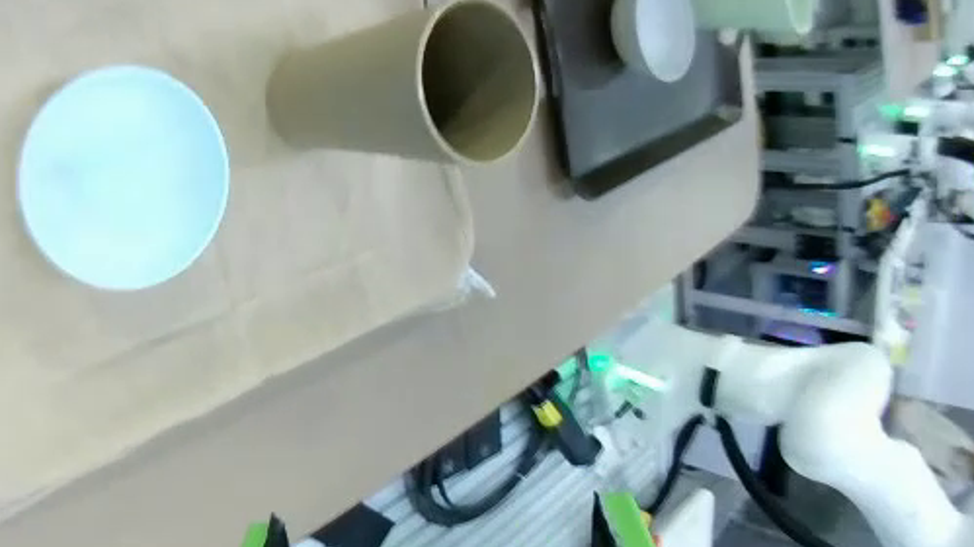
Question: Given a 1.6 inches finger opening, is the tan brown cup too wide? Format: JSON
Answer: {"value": true}

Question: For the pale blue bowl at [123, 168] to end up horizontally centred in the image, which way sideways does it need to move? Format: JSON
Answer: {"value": "right"}

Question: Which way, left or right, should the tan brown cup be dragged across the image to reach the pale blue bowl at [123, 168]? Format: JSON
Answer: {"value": "left"}

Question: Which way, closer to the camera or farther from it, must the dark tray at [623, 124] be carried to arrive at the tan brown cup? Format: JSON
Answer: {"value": "closer"}

